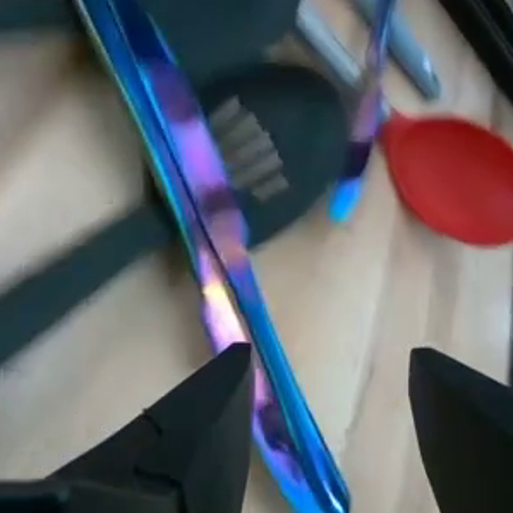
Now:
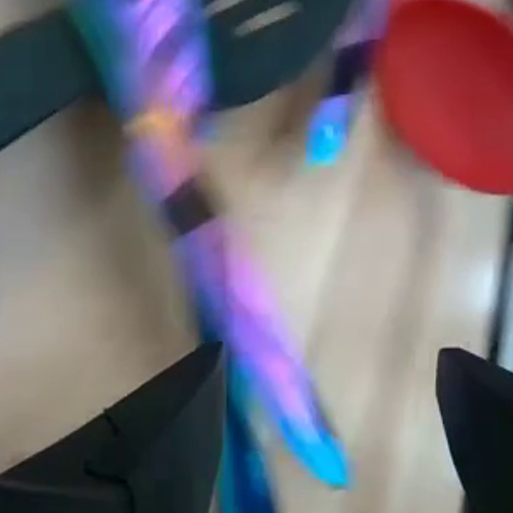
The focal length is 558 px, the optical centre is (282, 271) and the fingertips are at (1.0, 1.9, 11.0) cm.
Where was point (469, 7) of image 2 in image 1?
[456, 120]
